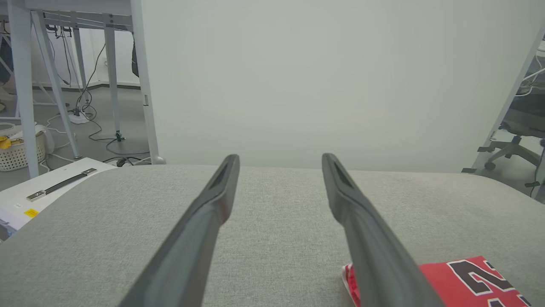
the depth at the point at column 328, row 256?
Answer:
In camera coordinates, the point at column 328, row 256 has a depth of 25.9 centimetres.
the depth at the point at column 257, row 171?
Answer:
In camera coordinates, the point at column 257, row 171 has a depth of 44.7 centimetres.
the depth at the point at column 342, row 88?
Answer:
In camera coordinates, the point at column 342, row 88 has a depth of 59.3 centimetres.
the depth at the point at column 374, row 224?
Answer:
In camera coordinates, the point at column 374, row 224 has a depth of 6.9 centimetres.
the depth at the point at column 196, row 218?
Answer:
In camera coordinates, the point at column 196, row 218 has a depth of 7.3 centimetres.
